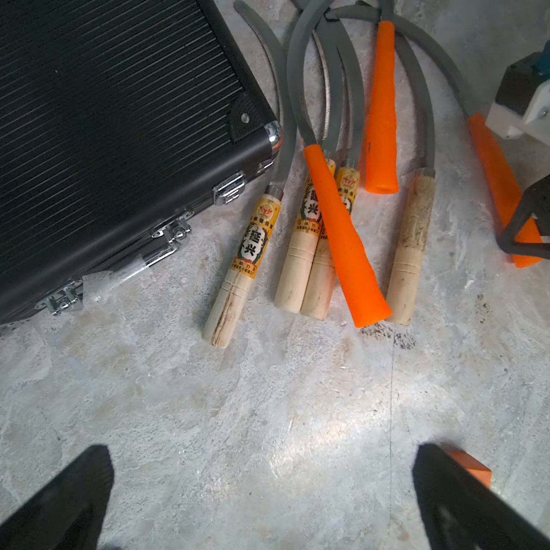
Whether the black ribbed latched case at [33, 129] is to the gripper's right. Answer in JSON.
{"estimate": false}

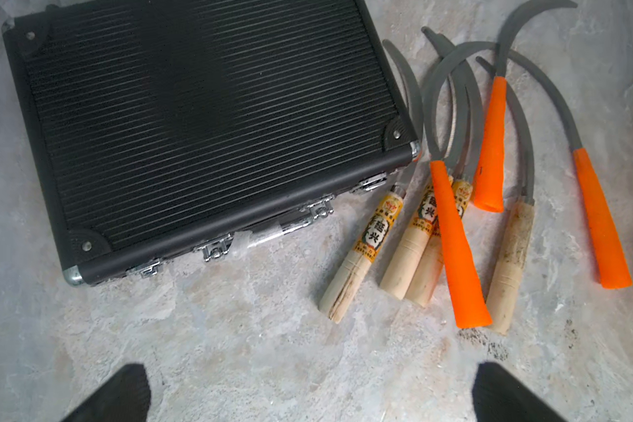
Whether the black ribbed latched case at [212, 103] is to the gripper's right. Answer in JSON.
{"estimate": false}

